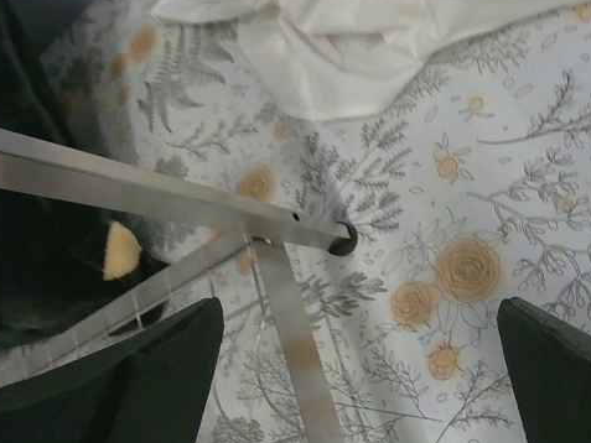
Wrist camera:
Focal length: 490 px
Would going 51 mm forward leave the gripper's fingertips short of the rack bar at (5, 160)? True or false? false
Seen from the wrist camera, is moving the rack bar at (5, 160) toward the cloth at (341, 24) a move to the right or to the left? right
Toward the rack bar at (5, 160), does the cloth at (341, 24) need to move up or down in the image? down
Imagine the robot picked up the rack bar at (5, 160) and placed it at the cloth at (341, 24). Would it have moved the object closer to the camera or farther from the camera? farther
